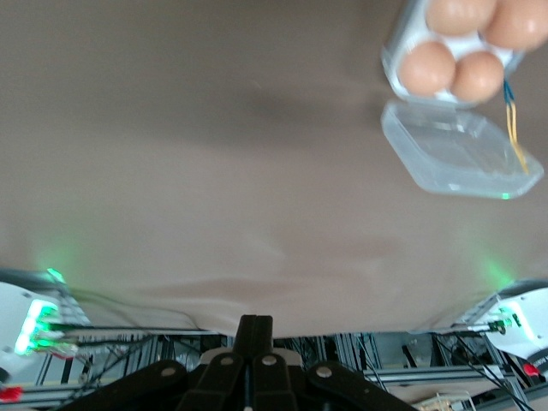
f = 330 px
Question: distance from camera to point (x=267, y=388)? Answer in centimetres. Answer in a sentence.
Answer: Point (x=267, y=388) sits 9.6 cm from the camera.

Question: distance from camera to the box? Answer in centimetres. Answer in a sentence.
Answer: Along the camera's viewing axis, the box is 27.5 cm out.

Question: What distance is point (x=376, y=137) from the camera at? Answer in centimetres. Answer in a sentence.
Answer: Judging by eye, point (x=376, y=137) is 36.7 cm from the camera.

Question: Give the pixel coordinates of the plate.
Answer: This image doesn't seem to have a plate in it.

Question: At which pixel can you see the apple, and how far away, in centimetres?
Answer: I can't find the apple in this picture.

